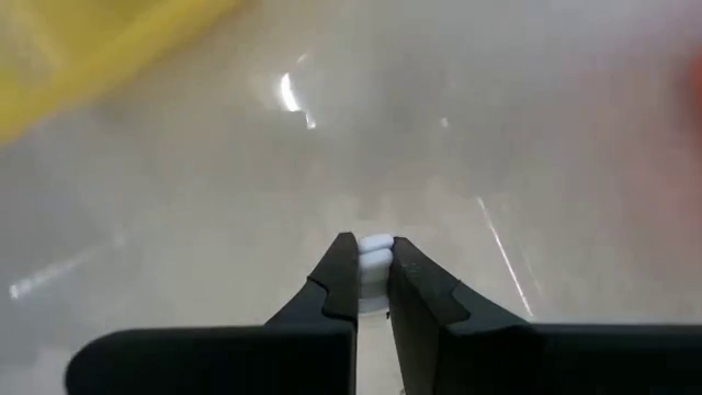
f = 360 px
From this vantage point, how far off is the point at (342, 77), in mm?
135

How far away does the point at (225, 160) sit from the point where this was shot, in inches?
5.8

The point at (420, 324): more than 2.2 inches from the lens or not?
yes

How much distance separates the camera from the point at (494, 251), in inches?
6.0

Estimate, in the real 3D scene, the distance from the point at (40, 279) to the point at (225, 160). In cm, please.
11.3

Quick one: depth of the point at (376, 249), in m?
0.098

